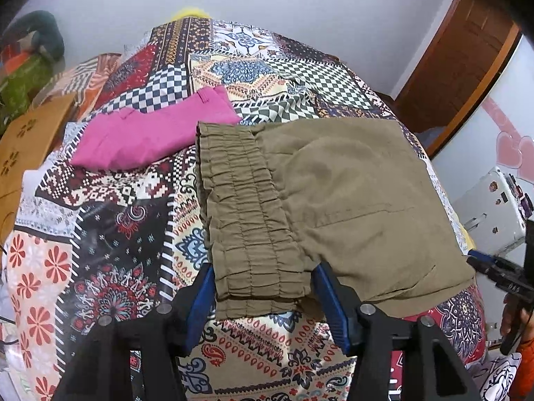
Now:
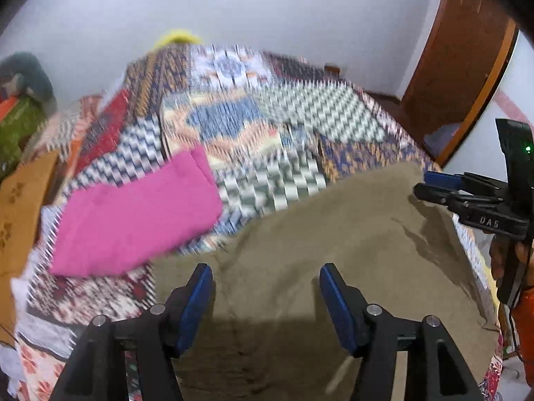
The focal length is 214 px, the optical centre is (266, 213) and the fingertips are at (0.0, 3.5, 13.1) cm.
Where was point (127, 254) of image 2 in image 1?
[152, 149]
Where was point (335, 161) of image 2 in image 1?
[328, 111]
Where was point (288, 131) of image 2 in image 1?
[293, 85]
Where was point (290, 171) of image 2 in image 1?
[293, 107]
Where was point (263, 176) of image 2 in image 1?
[272, 107]
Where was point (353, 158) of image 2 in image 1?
[343, 113]
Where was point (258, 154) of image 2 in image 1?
[268, 95]
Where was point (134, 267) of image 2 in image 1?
[156, 158]
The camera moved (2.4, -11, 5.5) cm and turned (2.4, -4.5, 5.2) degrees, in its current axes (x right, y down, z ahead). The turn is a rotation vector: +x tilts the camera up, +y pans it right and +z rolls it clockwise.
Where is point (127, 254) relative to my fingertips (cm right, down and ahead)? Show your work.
In image 1: (152, 149)
Lens distortion: too large to triangulate
Estimated depth ≈ 19.9 cm
Right of the camera ≈ -15.5 cm
Down from the camera ≈ 4.6 cm
Offset = (right, down, depth) − fingertips = (-15.5, 4.6, 19.9) − (0.0, 3.5, 13.1) = (-15.5, 1.1, 6.8) cm
If I closed now, would that point be between the fingertips? no
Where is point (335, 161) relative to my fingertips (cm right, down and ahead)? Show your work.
In image 1: (328, 111)
Lens distortion: too large to triangulate
Estimated depth ≈ 29.5 cm
Right of the camera ≈ 10.1 cm
Down from the camera ≈ -7.5 cm
Offset = (right, down, depth) − fingertips = (10.1, -7.5, 29.5) − (0.0, 3.5, 13.1) = (10.1, -11.0, 16.4) cm
If I closed now, would that point be between the fingertips? no
